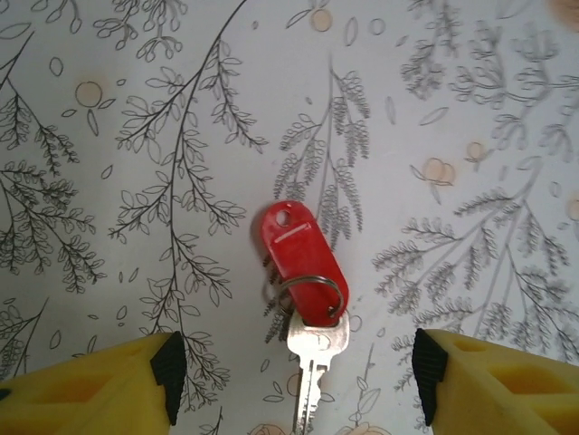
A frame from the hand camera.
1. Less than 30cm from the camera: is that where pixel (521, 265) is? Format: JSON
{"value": true}
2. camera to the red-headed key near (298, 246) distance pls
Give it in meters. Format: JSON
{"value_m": 0.129}
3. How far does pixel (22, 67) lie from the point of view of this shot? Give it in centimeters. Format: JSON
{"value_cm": 12.0}
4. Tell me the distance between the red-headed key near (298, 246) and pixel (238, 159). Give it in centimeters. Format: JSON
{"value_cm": 3.9}
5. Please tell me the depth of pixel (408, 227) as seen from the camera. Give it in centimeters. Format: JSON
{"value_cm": 14.1}
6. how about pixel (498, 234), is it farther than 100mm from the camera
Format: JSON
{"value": true}
